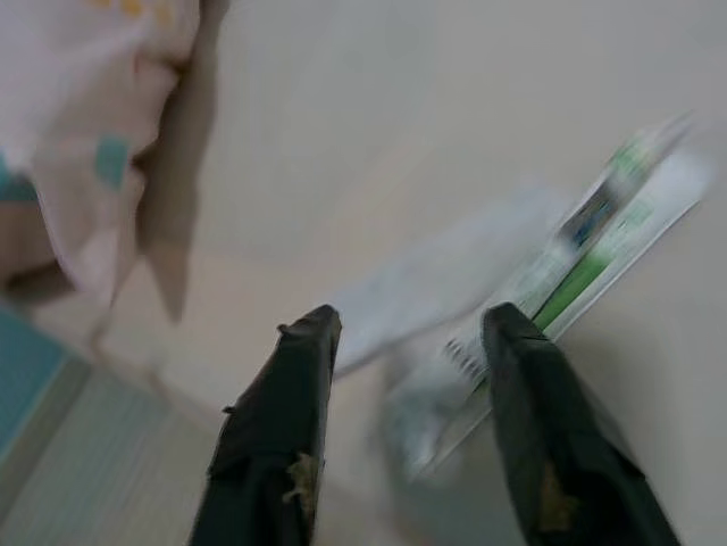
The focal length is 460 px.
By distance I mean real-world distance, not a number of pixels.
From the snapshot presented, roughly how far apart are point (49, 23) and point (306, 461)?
0.829 ft

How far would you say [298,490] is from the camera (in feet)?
0.215

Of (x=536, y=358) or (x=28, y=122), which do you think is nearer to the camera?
(x=536, y=358)

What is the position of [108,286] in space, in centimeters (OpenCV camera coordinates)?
(-12.6, 1.0, 22.8)

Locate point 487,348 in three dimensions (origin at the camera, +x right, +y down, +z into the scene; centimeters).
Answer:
(2.7, 1.8, 10.0)

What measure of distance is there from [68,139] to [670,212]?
0.242 metres

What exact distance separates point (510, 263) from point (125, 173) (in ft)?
0.682

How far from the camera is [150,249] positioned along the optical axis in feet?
0.806

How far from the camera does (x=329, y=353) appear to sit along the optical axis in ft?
0.306

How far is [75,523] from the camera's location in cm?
86.1

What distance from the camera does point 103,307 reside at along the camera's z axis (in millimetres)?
243

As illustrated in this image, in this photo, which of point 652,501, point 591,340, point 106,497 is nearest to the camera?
point 652,501

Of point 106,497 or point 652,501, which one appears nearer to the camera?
point 652,501

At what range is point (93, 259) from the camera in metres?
0.222

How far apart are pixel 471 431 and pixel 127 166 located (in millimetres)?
222

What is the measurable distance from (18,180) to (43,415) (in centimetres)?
93.6

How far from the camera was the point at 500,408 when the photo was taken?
8.8 cm

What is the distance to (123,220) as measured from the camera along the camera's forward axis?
0.241 metres

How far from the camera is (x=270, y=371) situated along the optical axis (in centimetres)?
7.8

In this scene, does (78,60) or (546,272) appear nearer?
(546,272)

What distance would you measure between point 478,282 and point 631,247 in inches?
1.64

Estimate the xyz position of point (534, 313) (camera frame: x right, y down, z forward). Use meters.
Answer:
(0.047, 0.013, 0.128)

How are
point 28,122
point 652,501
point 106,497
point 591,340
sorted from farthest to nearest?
point 106,497, point 28,122, point 591,340, point 652,501
